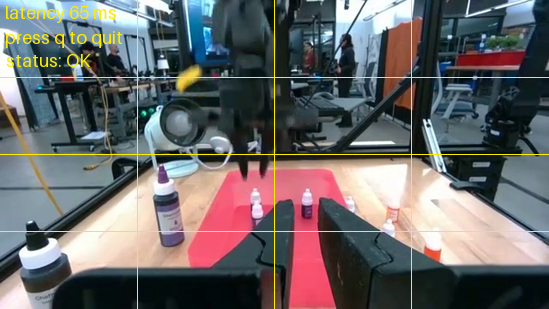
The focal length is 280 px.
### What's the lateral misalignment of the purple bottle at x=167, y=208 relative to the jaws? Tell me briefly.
Around 16.5 centimetres left.

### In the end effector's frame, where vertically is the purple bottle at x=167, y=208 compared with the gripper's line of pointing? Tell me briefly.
About 14.6 centimetres down.

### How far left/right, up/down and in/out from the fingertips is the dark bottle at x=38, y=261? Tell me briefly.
Estimate: 22.6 centimetres left, 11.8 centimetres down and 10.4 centimetres forward.

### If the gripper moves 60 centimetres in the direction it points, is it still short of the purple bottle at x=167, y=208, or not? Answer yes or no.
No.

